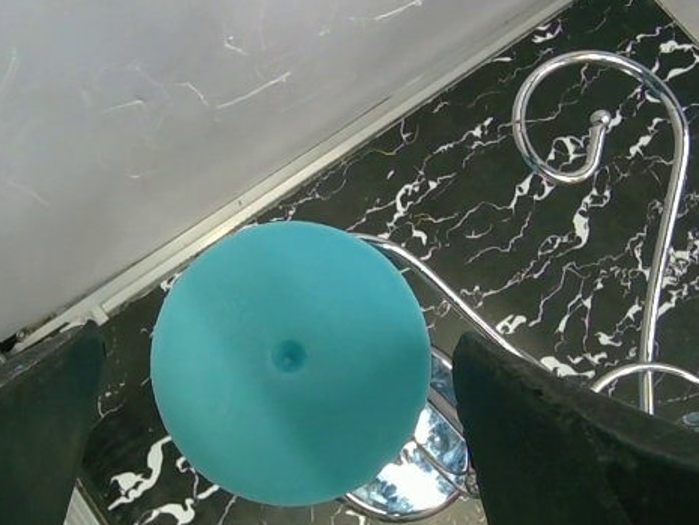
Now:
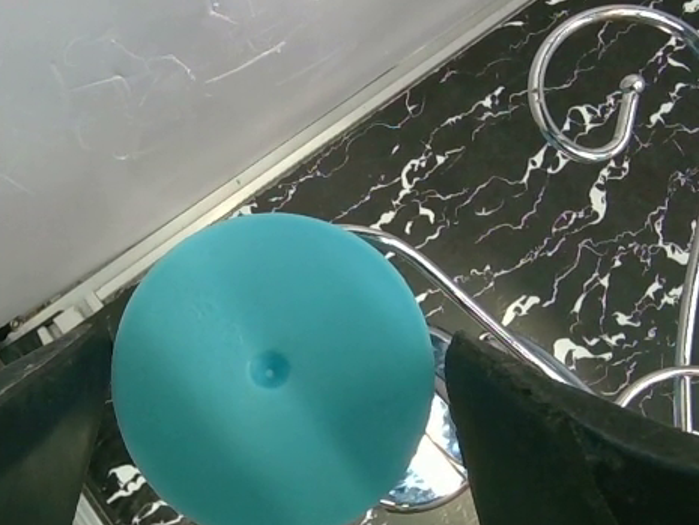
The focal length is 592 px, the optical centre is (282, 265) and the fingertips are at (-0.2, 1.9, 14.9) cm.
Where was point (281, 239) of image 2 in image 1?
[297, 242]
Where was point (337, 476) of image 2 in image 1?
[346, 448]
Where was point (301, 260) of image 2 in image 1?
[317, 262]
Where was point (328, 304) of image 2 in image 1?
[340, 300]
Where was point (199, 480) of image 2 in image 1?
[229, 450]
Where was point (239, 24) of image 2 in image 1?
[250, 56]
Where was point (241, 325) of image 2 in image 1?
[263, 318]
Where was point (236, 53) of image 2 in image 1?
[246, 82]
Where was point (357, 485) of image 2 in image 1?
[364, 457]
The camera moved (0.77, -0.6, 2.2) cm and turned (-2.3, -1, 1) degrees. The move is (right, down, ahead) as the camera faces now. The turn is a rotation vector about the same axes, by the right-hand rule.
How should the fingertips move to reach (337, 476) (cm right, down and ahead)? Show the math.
Match in image 1: (346, 448)
Lens distortion: small
Without the rotation = (346, 448) rotated by (2.3, 1, -1) degrees = (359, 421)
Parallax in y = 421 - 476 = -55 px
Pixels from centre = 421 - 265 = 156 px
Depth = (focal length × move down - pixels from centre × move ahead) / parallax = (592 × (-0.6) - 156 × 2.2) / (-55) = (-355.2 - 343.2) / (-55) = -698.4 / (-55) = 12.7 cm
Right of the camera = (x - centre x) × depth / focal length = (337 - 282) × 12.7 / 592 = 1.2 cm
Down from the camera = (y - centre y) × depth / focal length = (476 - 265) × 12.7 / 592 = 4.5 cm
Offset = (right, down, depth) - fingertips = (1.2, 4.5, 12.7) - (-0.2, 1.9, 14.9) = (1.4, 2.6, -2.2) cm
Would closing now pinch that exact spot? maybe
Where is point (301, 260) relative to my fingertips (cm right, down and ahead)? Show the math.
Match in image 1: (317, 262)
Lens distortion: small
Without the rotation = (317, 262) rotated by (2.3, 1, -1) degrees = (327, 237)
Parallax in x = 327 - 301 = 26 px
Pixels from centre = 327 - 282 = 45 px
Depth = (focal length × move right - pixels from centre × move ahead) / parallax = (592 × 0.77 - 45 × 2.2) / 26 = (455.84 - 99) / 26 = 356.84 / 26 = 13.7 cm
Right of the camera = (x - centre x) × depth / focal length = (301 - 282) × 13.7 / 592 = 0.4 cm
Down from the camera = (y - centre y) × depth / focal length = (260 - 265) × 13.7 / 592 = -0.1 cm
Offset = (right, down, depth) - fingertips = (0.4, -0.1, 13.7) - (-0.2, 1.9, 14.9) = (0.6, -2.0, -1.2) cm
Would closing now pinch that exact spot? no
